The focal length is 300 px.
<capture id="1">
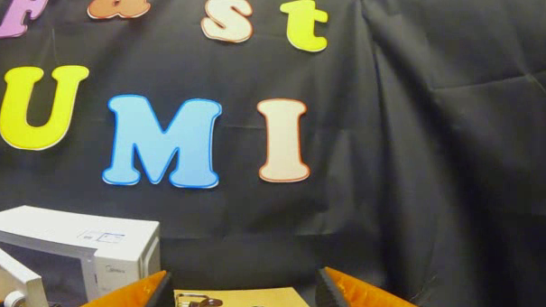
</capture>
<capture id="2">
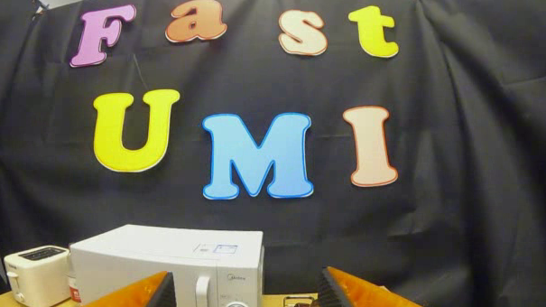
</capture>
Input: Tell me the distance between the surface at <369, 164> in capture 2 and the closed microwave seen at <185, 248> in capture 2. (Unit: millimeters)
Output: Roughly 652 mm.
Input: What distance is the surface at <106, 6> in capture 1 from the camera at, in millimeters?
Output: Roughly 792 mm.
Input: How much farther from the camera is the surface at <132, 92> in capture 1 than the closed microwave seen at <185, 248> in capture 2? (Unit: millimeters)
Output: 236 mm.
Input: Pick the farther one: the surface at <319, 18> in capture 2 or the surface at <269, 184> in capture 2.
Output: The surface at <319, 18> in capture 2.
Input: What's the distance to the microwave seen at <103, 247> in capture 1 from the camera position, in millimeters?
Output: Roughly 432 mm.
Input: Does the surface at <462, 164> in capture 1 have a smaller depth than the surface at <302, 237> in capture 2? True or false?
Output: True.
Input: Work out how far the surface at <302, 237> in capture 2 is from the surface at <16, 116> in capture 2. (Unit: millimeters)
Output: Roughly 1258 mm.
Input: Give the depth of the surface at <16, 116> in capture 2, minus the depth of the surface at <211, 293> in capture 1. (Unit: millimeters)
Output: 112 mm.
